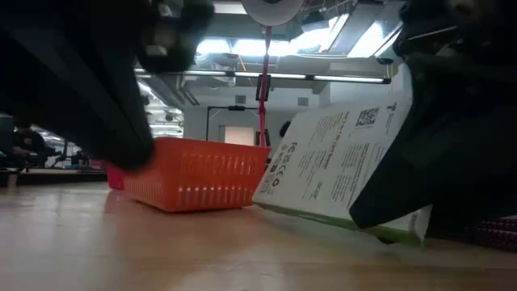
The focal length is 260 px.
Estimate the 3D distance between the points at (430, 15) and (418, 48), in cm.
2.0
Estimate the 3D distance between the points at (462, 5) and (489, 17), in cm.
1.1
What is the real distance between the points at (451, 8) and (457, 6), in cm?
0.3
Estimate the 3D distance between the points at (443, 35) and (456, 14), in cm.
5.7
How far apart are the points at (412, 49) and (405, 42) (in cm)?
0.7
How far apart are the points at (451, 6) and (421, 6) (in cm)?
6.0
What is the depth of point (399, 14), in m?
0.160
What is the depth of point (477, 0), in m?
0.085
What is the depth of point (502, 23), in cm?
8.8
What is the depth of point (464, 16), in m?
0.089
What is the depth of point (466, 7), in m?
0.086
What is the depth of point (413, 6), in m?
0.144
